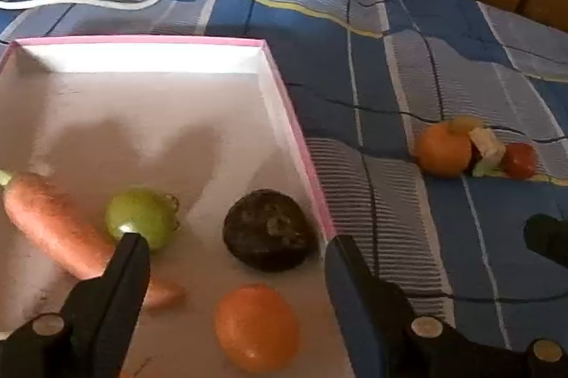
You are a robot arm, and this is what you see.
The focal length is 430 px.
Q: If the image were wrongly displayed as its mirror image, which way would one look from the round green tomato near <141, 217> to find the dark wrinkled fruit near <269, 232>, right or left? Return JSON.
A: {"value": "left"}
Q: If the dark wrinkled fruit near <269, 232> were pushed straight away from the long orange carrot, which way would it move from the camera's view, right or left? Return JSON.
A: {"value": "right"}
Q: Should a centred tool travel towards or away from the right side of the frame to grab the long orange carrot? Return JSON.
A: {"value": "away from"}
